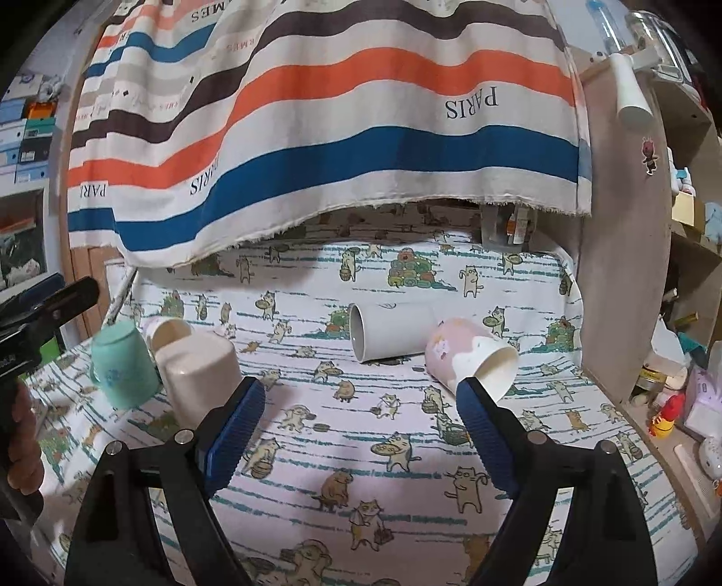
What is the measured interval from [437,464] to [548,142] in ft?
1.431

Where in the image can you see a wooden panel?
[627,270]

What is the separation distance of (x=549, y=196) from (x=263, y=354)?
49.2cm

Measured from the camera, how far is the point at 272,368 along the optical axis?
365 mm

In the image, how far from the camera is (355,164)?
0.357 m

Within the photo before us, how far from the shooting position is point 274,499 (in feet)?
0.565

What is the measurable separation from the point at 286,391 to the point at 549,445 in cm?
30.3

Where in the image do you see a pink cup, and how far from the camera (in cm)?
[469,355], 26.5 cm

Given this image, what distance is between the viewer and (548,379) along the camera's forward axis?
0.320 metres

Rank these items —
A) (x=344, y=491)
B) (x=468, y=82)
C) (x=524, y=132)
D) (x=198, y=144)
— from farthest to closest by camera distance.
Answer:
(x=198, y=144) > (x=468, y=82) > (x=524, y=132) > (x=344, y=491)

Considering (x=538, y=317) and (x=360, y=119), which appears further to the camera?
(x=538, y=317)

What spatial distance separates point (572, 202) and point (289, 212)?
431mm

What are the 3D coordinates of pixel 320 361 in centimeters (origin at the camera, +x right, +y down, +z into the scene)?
(-5.9, 8.1, 39.0)

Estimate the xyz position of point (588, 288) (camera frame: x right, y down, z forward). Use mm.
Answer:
(377, -27, 346)

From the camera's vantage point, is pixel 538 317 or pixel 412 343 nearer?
pixel 412 343

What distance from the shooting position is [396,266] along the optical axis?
43.6cm

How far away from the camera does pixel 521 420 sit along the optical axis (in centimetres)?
25.4

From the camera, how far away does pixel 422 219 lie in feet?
1.816

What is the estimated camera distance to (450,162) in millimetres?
398

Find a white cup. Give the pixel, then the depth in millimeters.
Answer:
(388, 331), 357 millimeters
